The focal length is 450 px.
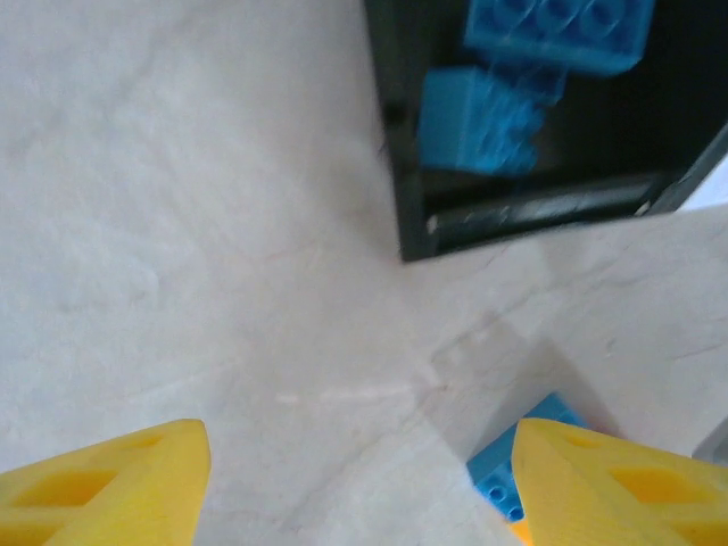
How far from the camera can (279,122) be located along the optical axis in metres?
0.211

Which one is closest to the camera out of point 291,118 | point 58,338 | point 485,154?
point 485,154

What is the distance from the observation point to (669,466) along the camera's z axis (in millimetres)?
69

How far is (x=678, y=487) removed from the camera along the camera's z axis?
67 millimetres

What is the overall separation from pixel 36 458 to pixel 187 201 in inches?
6.72

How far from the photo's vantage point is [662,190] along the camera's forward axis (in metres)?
0.175

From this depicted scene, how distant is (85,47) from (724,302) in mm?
337

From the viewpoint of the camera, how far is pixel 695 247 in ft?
0.728

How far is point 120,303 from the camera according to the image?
0.750 ft

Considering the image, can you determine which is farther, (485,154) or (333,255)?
(333,255)

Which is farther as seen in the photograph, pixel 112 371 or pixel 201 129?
pixel 112 371

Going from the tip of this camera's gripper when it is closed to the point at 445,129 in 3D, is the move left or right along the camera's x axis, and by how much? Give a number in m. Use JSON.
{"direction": "right", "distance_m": 0.030}

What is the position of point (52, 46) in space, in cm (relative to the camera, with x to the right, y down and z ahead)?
(-14.1, -10.6, 20.5)

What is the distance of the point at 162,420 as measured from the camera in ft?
0.793

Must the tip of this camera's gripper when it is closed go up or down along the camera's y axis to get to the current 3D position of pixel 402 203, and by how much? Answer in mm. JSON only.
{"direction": "up", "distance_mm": 60}

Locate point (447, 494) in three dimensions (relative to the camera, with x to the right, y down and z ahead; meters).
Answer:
(0.051, 0.124, 0.250)

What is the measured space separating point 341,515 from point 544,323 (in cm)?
15.6

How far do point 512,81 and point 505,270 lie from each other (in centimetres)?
8.9

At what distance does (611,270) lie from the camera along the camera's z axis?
0.224m

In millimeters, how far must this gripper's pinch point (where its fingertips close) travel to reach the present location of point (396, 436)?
161

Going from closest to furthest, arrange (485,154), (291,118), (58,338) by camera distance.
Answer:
1. (485,154)
2. (291,118)
3. (58,338)

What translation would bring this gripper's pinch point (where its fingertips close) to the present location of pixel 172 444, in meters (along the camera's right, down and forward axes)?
(-0.033, -0.006, -0.016)

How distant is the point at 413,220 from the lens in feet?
0.539

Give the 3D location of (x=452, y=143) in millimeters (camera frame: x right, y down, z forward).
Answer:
(33, -46, 157)

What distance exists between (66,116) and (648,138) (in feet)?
0.851

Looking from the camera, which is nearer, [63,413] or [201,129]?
[201,129]

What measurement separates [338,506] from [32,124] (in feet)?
0.830
